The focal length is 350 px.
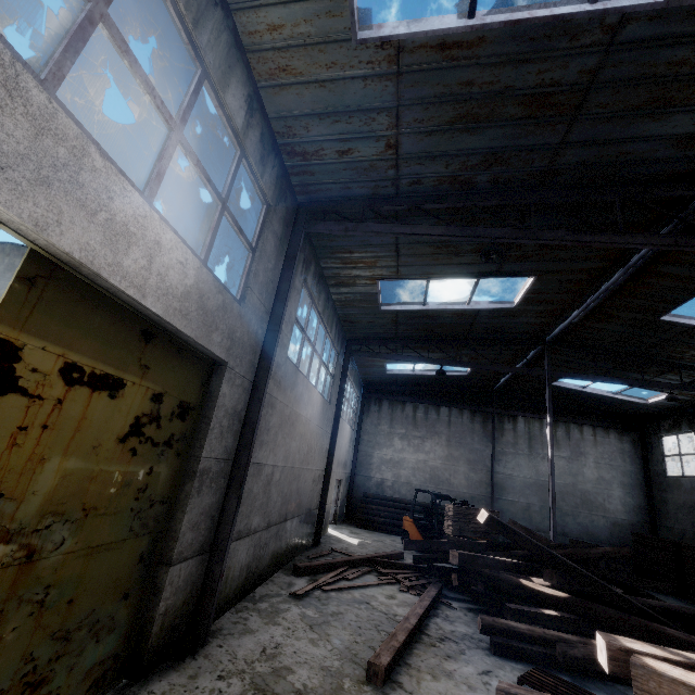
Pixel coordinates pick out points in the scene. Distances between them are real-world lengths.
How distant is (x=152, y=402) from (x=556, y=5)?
273 inches

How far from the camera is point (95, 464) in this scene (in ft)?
11.1

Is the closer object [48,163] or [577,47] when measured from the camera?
[48,163]

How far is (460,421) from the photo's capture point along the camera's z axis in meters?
21.0

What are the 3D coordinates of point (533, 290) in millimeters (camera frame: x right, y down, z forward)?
(5590, -1711, 10430)

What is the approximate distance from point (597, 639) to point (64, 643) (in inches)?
193

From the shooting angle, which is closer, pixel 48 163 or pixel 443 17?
pixel 48 163

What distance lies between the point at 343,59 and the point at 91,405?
5427 mm

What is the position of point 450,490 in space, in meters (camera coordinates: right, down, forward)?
(5.84, 8.13, 19.78)

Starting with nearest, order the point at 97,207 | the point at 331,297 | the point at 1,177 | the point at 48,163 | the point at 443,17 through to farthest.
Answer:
the point at 1,177 → the point at 48,163 → the point at 97,207 → the point at 443,17 → the point at 331,297

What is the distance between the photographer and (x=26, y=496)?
2.79 meters

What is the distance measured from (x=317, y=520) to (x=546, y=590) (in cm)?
752

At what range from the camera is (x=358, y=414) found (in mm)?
21688

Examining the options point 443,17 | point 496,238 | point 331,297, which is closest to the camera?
point 443,17

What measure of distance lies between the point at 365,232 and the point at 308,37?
124 inches

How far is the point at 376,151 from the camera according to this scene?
6.26 meters

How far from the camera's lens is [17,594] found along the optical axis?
9.20ft

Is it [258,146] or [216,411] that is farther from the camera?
[258,146]

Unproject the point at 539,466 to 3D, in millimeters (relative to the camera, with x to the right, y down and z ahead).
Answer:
(10816, 6710, 19609)

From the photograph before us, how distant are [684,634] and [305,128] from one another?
11504 mm

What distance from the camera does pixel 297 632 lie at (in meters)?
5.81

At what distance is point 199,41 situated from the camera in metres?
3.92

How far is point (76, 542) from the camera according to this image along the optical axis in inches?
129
